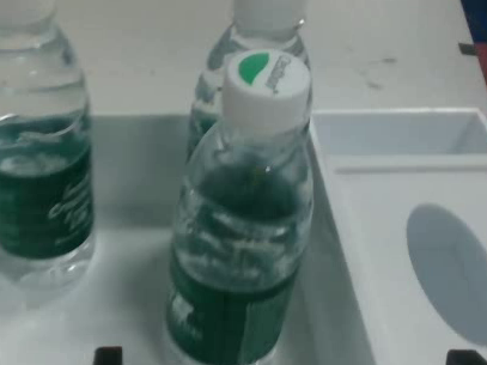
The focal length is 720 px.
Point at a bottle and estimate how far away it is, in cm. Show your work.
Position in the image: (244, 211)
Edge pixels: (178, 209), (307, 239)
Size in pixels = √((307 − 178)² + (239 − 209)²) = 132 px
Physical size ≈ 5.7 cm
Depth = focal length × physical size ÷ size in pixels = 720 × 5.7 ÷ 132 = 31.1 cm
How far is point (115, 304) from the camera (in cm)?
42.3
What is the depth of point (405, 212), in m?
0.381
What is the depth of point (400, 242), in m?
0.367
